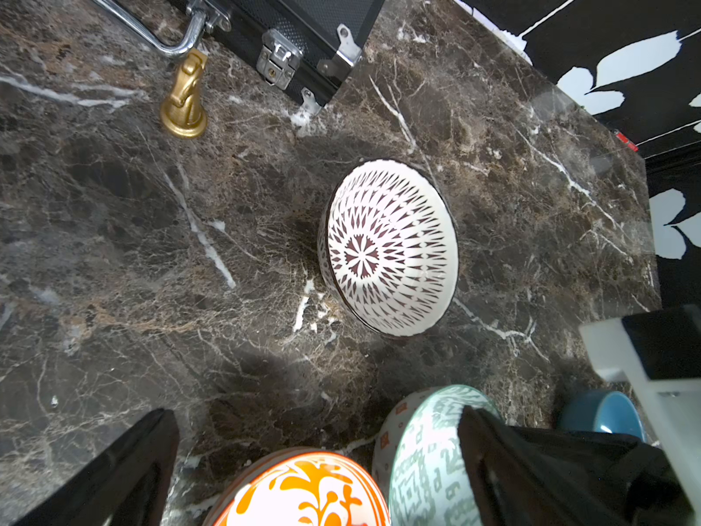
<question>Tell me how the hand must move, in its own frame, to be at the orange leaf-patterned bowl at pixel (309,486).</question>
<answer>0.4 cm to the left, 8.6 cm down and 2.6 cm forward</answer>
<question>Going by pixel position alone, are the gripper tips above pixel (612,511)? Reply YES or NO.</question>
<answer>YES</answer>
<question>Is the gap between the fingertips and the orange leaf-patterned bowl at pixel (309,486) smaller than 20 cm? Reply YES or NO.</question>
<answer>YES</answer>
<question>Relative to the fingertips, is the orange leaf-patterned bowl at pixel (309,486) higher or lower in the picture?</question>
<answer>Lower</answer>
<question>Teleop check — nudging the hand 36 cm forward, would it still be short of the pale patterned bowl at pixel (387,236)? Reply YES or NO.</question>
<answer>NO</answer>
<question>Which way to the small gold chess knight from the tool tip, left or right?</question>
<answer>Left</answer>
